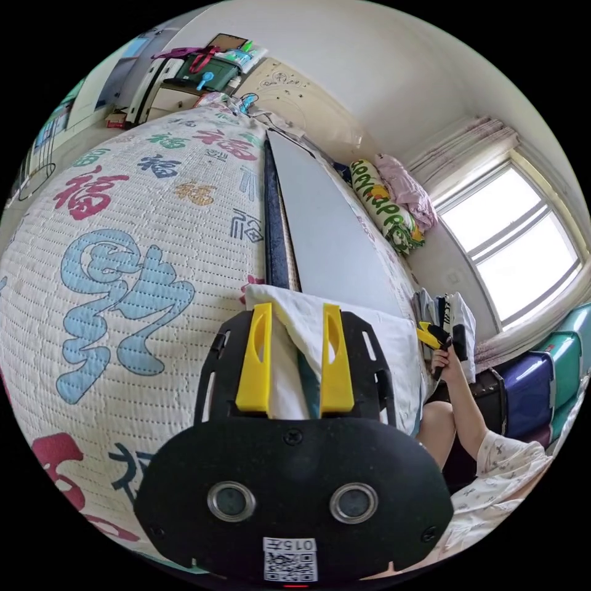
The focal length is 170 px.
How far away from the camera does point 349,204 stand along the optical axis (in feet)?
3.60

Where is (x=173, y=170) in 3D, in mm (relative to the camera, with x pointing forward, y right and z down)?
(245, -266, -282)

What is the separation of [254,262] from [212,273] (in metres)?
0.08

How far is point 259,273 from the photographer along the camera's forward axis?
283 millimetres

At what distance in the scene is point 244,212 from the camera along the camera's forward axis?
1.059 ft

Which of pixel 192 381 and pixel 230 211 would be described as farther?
pixel 230 211

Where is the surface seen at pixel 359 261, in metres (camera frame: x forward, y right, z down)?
(0.551, 0.202, -0.137)

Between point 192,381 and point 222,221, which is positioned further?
point 222,221

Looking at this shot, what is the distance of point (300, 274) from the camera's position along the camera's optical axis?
321mm

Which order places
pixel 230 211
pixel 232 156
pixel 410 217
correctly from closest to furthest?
pixel 230 211
pixel 232 156
pixel 410 217

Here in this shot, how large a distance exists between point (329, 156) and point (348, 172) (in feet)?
1.31

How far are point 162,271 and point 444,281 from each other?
2.19m

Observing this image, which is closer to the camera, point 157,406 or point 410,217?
point 157,406

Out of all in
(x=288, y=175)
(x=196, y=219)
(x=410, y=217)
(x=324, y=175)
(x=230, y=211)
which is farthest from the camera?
(x=410, y=217)

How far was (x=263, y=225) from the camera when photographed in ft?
1.13

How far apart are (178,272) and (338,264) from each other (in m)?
0.37

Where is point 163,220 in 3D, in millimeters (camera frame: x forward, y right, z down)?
(201, -207, -126)

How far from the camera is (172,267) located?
0.624 feet

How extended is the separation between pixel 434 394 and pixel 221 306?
1365mm

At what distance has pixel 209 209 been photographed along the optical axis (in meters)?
0.27

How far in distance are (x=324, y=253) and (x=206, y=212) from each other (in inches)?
11.07

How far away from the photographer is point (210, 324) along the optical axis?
7.79 inches

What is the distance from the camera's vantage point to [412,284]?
1.44 metres
